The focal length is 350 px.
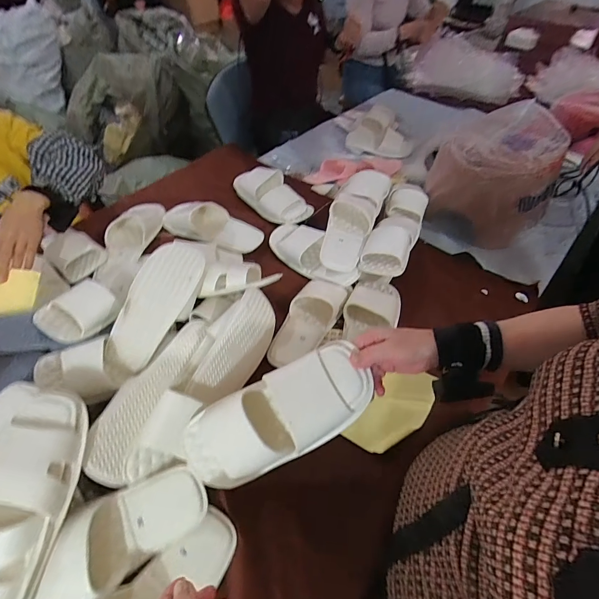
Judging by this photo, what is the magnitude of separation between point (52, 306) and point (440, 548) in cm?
66.6

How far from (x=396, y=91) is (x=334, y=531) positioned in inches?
68.86

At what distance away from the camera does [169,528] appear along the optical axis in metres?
0.457

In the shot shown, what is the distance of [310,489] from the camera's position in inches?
19.81

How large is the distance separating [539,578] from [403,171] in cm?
111.8

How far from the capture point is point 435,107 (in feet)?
4.648

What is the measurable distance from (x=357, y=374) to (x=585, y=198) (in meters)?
0.951

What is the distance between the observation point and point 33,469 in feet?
1.339

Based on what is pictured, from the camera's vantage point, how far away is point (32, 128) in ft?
2.800

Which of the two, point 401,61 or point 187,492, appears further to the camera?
point 401,61

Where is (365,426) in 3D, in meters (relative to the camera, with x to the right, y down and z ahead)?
(0.105, 0.201, 0.554)

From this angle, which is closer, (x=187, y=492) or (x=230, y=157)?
(x=187, y=492)

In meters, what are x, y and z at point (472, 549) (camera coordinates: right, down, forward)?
(0.138, 0.200, 0.281)

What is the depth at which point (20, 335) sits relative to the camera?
58.7 centimetres

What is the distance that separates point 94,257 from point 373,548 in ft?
2.500

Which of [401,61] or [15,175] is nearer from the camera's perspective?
[15,175]

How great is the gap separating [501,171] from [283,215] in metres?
0.515

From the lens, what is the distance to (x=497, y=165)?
811 millimetres

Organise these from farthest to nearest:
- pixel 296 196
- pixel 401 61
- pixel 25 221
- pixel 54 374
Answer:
pixel 401 61 > pixel 296 196 > pixel 25 221 > pixel 54 374

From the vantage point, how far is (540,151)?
2.648 ft

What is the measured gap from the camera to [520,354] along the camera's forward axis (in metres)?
0.438

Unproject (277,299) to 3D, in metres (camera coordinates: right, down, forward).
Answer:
(-0.043, 0.000, 0.704)

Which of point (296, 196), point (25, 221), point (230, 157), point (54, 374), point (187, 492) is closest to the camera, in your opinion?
point (187, 492)
